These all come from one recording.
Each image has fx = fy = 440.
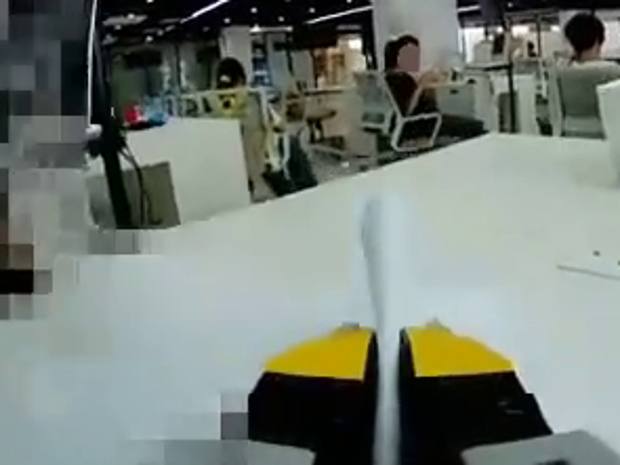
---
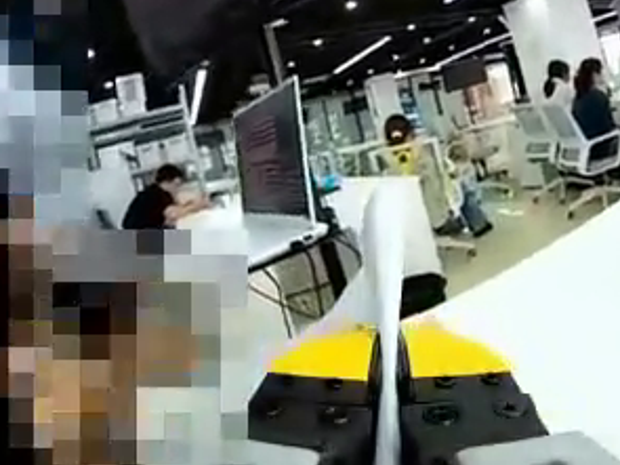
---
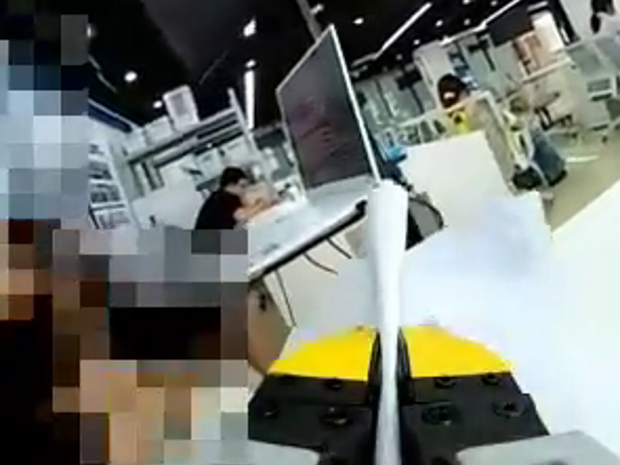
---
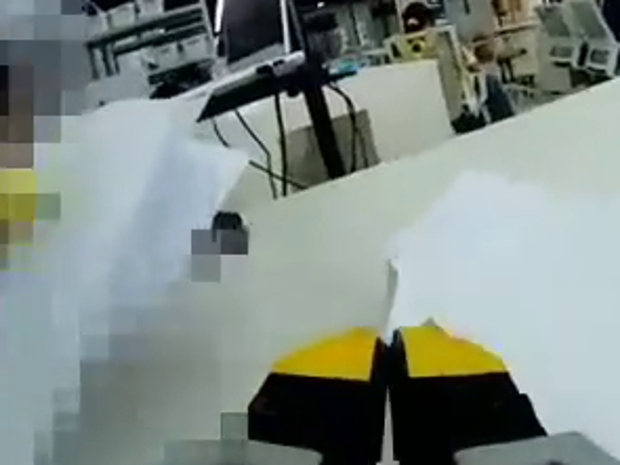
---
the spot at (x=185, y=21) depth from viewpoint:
164 inches
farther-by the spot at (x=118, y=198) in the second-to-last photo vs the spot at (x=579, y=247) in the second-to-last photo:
140 inches
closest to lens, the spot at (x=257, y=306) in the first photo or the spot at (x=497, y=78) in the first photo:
the spot at (x=257, y=306) in the first photo
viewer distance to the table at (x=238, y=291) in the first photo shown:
16 inches
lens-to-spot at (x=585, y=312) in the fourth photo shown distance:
7 inches
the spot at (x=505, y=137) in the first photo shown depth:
37 inches
